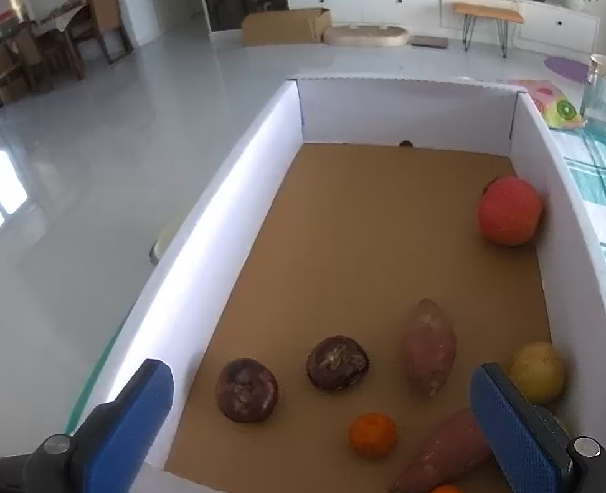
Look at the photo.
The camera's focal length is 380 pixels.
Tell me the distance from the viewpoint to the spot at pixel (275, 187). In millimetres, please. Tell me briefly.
Relative to the camera, the spot at pixel (275, 187) sits at a depth of 446 millimetres.
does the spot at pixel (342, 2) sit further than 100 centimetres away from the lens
yes
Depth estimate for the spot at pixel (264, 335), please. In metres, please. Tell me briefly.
Relative to the camera, the spot at pixel (264, 335) sits at a depth of 0.320 metres.
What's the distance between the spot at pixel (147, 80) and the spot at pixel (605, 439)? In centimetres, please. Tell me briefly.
From the spot at pixel (147, 80) to the spot at pixel (605, 439) it is 320.6 centimetres.
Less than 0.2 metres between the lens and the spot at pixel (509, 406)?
yes
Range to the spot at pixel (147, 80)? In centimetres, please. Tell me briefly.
From where the picture was taken, the spot at pixel (147, 80) is about 265.8 centimetres away.
